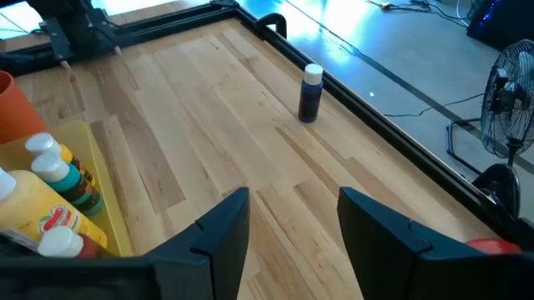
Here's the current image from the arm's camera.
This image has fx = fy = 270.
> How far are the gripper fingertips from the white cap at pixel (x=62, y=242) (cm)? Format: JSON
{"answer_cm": 24.1}
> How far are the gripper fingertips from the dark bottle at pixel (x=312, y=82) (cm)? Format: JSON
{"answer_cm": 32.9}
